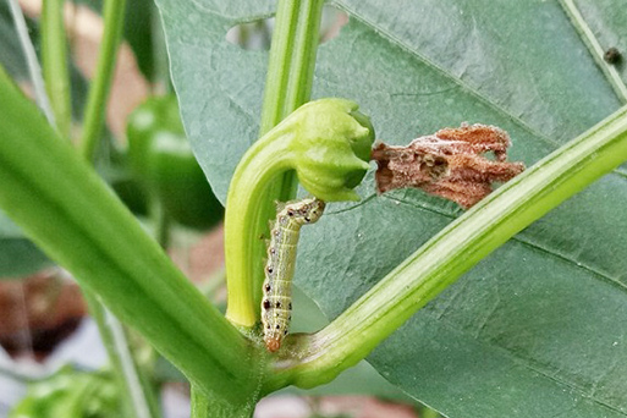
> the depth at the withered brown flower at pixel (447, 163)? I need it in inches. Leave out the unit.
5.7
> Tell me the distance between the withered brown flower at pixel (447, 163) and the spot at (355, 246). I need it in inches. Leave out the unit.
0.9
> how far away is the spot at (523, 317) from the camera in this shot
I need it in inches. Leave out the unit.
6.4
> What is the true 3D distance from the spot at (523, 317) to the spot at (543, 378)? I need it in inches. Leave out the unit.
0.3
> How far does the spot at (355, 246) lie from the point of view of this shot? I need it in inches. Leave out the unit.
6.4
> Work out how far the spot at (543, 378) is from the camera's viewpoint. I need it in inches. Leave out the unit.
6.3
